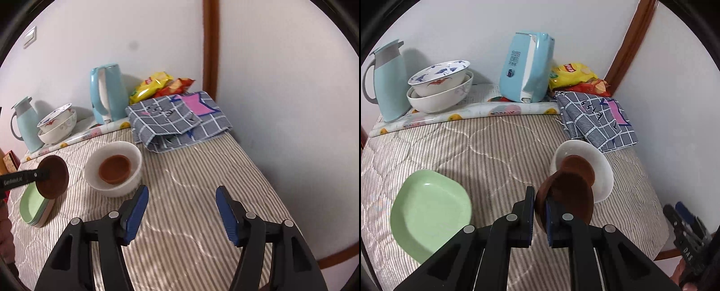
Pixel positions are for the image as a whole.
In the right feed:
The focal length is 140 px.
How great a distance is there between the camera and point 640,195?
297 mm

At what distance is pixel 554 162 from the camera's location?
0.211 meters

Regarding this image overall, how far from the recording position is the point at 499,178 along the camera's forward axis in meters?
0.237

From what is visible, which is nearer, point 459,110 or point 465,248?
point 465,248

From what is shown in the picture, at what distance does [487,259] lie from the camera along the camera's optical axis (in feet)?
0.141

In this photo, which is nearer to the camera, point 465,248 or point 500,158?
point 465,248

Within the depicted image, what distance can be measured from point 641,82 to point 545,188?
620mm

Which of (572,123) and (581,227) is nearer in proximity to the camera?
(581,227)

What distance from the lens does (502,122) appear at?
0.317m

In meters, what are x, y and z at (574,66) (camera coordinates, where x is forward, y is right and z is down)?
(0.399, 0.127, -0.314)

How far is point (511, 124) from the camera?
0.319 m

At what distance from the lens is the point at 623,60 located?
0.421 metres

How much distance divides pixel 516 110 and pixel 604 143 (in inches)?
8.64

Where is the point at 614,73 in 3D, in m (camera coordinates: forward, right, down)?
(0.484, 0.352, -0.385)

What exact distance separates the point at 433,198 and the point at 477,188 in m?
0.083

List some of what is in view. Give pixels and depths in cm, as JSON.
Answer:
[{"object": "brown bowl", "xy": [570, 197], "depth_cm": 13.0}, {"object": "striped table cover", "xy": [487, 145], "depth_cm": 26.9}]

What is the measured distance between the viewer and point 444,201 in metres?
0.174
